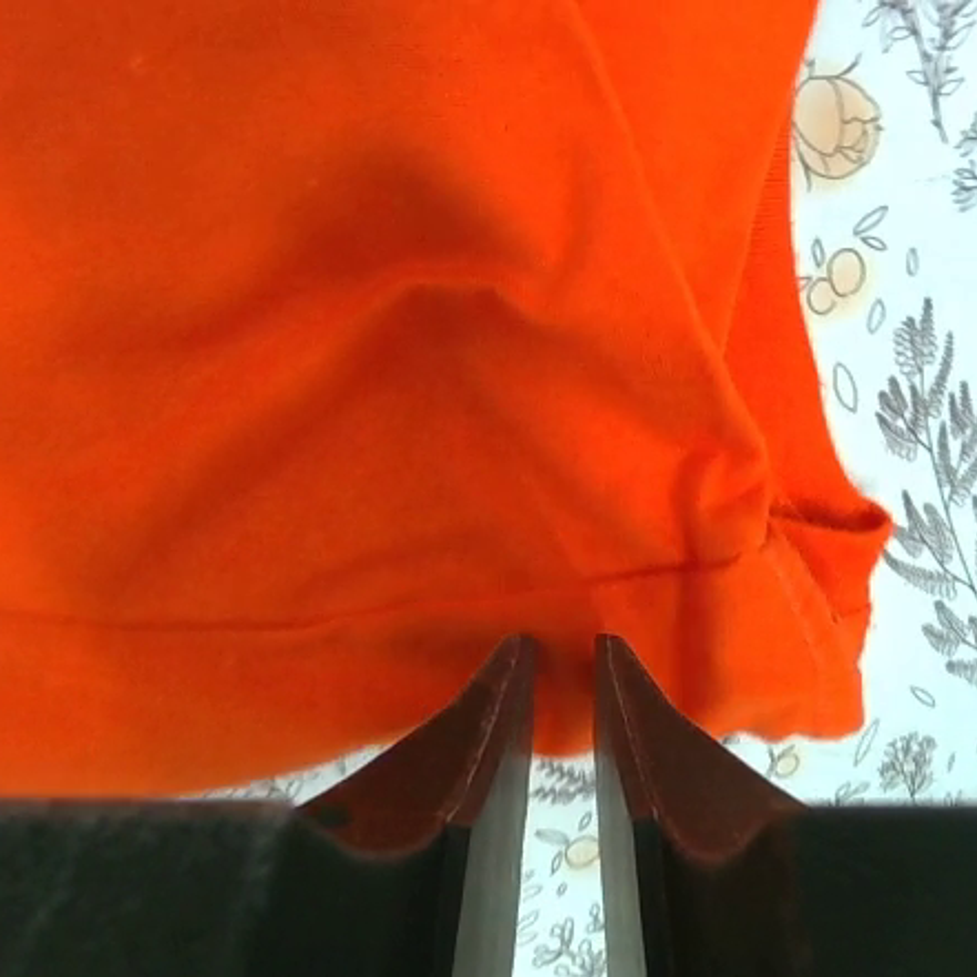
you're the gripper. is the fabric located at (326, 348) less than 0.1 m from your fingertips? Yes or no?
Yes.
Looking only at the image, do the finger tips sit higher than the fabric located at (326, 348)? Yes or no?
No.
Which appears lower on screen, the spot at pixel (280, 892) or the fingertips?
The spot at pixel (280, 892).
